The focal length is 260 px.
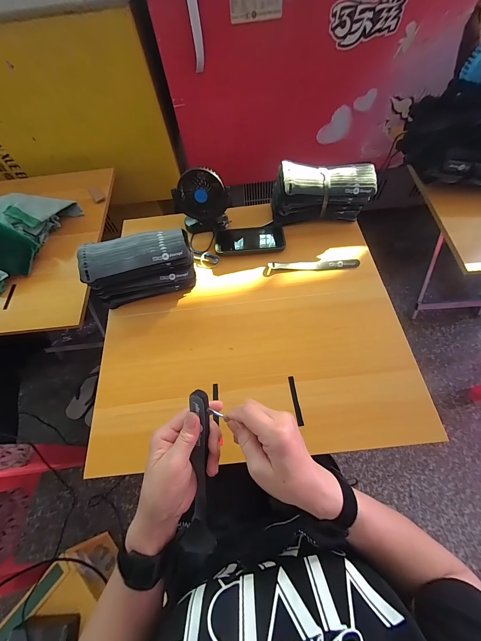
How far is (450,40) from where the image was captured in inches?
27.46

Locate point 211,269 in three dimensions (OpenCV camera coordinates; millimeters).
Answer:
(-67, -118, 594)

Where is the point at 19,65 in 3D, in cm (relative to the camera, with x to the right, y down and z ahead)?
(-63.2, -72.8, 73.3)

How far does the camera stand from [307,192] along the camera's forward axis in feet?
1.863

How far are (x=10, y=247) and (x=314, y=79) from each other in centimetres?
95.6

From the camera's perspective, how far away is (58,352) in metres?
1.115

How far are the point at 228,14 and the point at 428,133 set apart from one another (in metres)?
0.580

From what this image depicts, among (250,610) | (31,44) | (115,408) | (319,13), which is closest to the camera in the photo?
(250,610)

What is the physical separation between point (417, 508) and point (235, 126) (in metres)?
1.358

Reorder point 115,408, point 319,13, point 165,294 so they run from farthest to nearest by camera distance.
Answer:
point 319,13, point 165,294, point 115,408

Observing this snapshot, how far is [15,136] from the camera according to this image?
32.93 inches

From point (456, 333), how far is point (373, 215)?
0.659 meters

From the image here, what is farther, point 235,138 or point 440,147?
point 235,138

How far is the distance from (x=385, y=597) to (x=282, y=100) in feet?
3.550

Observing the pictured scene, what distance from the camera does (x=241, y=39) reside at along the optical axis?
2.199ft

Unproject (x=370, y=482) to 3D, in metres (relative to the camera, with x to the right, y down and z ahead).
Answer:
(0.430, 0.536, 0.850)

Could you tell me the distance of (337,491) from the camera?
0.277 meters

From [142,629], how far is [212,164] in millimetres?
1096

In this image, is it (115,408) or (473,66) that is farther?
(473,66)

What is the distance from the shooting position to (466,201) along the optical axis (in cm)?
81.8

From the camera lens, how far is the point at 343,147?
3.031ft

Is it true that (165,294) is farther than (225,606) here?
Yes

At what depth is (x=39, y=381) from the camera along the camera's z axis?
1.037 m
